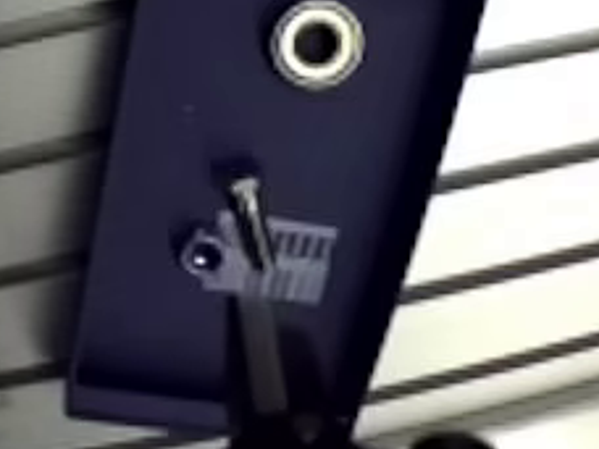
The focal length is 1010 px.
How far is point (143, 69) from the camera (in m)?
0.38
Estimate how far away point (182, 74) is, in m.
0.38
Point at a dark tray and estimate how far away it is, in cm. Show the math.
Position in the image: (342, 143)
Edge pixels: (109, 158), (422, 213)
Size in the image = √((422 − 109)² + (213 − 158)²) = 318 px
Actual size ≈ 12.6 cm
Depth = focal length × actual size ÷ size in the image = 1010 × 12.6 ÷ 318 = 40.0 cm
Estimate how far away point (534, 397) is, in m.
0.46
